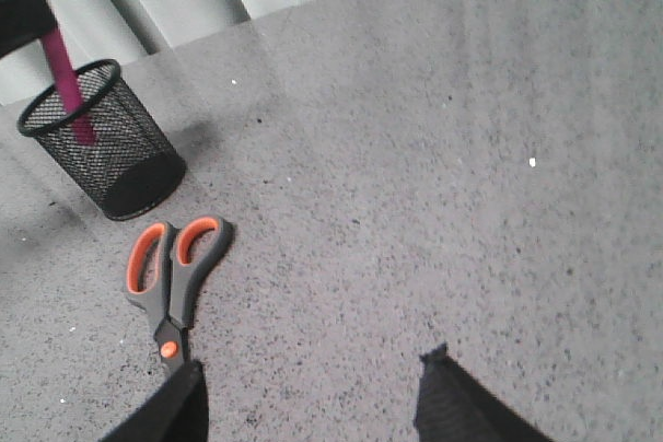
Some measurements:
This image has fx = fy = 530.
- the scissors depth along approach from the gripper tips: 21.6 centimeters
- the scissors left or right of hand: Left
